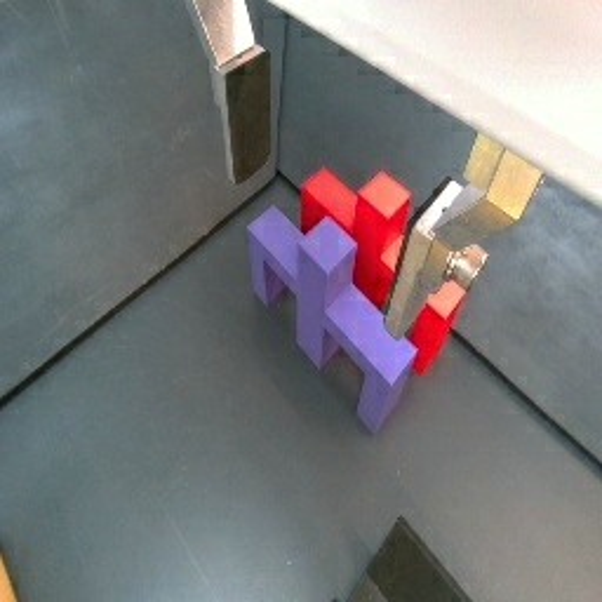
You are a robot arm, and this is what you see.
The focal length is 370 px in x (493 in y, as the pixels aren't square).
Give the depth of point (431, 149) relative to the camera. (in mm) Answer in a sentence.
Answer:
The estimated depth of point (431, 149) from the camera is 345mm.
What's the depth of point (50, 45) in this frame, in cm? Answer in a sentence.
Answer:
The depth of point (50, 45) is 31.3cm.
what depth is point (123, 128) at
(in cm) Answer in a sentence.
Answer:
From the viewpoint of this photo, point (123, 128) is 34.7cm away.
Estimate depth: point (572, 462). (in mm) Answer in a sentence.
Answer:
From the viewpoint of this photo, point (572, 462) is 293mm away.
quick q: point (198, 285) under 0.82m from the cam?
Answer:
Yes.
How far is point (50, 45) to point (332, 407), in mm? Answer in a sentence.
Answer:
The segment joining point (50, 45) and point (332, 407) has a length of 335mm.
